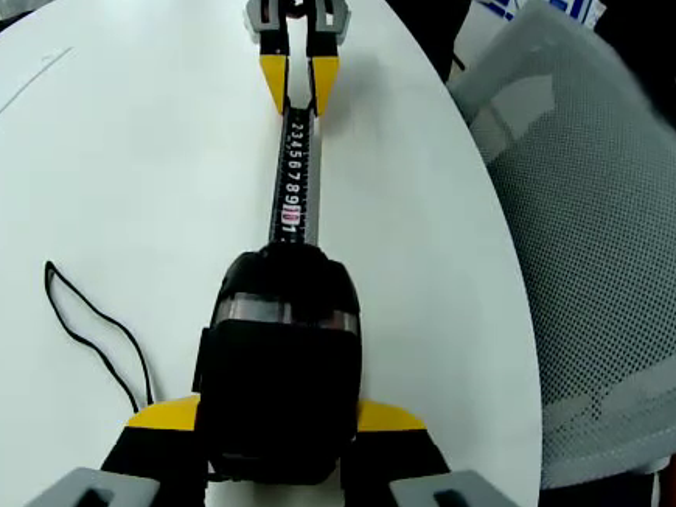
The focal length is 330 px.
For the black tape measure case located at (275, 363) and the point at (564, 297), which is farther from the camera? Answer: the point at (564, 297)
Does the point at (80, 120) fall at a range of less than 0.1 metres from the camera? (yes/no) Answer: no
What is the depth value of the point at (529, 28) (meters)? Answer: 0.288 metres
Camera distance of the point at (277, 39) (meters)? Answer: 0.214 metres
